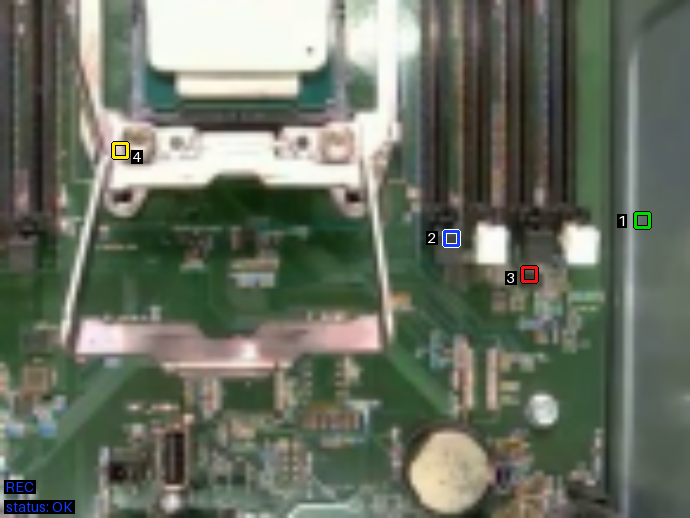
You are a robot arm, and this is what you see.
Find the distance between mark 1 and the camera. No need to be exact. 0.20 m.
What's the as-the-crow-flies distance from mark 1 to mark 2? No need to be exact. 0.05 m.
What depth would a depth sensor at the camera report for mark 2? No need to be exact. 0.19 m.
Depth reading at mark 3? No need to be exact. 0.21 m.
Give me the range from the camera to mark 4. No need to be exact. 0.19 m.
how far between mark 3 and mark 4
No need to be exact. 0.10 m.
